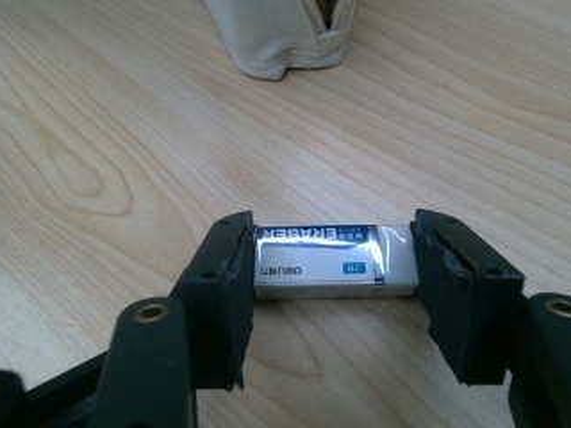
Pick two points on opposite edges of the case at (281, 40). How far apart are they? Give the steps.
True size ~ 4.8 cm
Edge pixels: (223, 40), (347, 40)
Apparent size = 347 - 223 = 124 px
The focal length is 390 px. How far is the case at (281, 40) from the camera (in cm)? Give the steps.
Distance = focal length * true size / apparent size = 390 * 4.8 / 124 = 15.1 cm
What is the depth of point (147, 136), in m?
0.140
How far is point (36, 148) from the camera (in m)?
0.136
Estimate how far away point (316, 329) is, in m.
0.104
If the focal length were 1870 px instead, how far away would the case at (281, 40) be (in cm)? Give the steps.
Distance = focal length * true size / apparent size = 1870 * 4.8 / 124 = 72.4 cm
